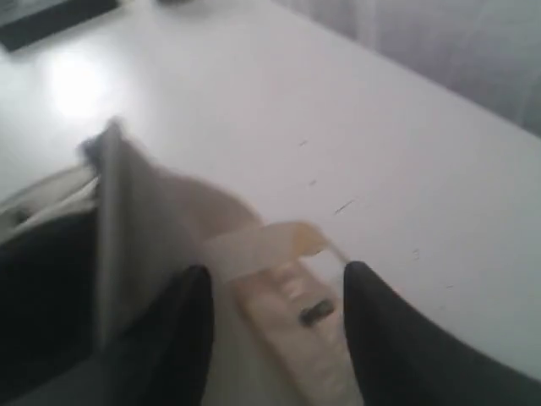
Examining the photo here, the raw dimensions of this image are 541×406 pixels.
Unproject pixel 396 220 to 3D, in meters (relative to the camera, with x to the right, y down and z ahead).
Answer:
(0.142, 0.039, 0.468)

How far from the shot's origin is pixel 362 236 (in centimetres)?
46.1

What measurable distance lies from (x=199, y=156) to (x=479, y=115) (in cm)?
37.8

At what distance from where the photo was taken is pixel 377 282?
0.102m

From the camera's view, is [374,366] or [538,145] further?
[538,145]

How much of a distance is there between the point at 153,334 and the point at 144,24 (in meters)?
0.869

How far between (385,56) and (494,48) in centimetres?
21.4

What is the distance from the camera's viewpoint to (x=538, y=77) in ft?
1.735

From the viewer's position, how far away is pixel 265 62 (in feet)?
2.295

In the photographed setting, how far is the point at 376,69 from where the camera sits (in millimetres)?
645

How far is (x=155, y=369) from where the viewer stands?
0.078 m

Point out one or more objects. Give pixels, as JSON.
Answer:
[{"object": "pale strap", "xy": [270, 241]}]

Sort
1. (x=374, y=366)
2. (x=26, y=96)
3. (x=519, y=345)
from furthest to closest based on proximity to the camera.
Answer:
(x=26, y=96), (x=519, y=345), (x=374, y=366)

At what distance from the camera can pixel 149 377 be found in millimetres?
74

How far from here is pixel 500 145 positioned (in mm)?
516

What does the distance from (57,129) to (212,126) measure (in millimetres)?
254

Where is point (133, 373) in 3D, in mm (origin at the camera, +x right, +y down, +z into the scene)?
(-22, 31, 69)

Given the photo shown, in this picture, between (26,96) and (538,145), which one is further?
(26,96)
